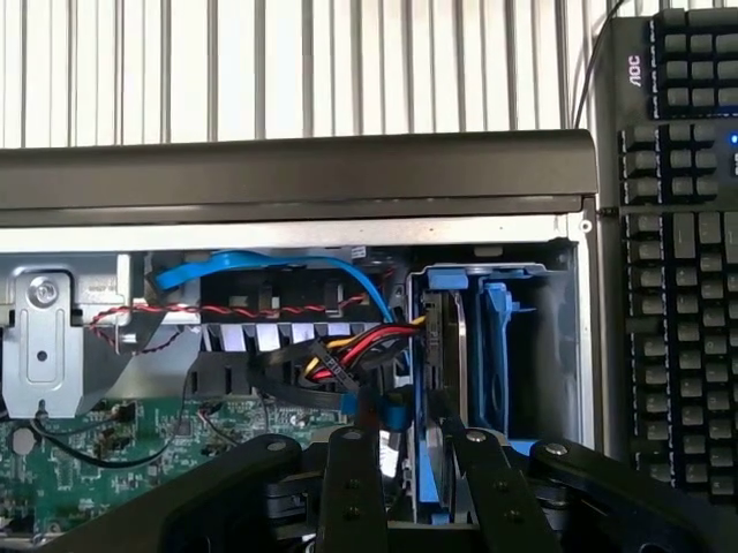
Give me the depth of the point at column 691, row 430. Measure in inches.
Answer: About 12.3 inches from the camera.
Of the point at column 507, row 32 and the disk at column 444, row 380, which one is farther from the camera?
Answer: The point at column 507, row 32, I'd say.
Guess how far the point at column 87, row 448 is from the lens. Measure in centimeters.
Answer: Maybe 34.5 centimeters.
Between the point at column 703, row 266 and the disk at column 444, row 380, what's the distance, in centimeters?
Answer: About 23.6 centimeters, straight-line.
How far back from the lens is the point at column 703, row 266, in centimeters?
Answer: The camera is 31.4 centimeters from the point at column 703, row 266.
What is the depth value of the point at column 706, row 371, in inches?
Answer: It's about 12.2 inches away.
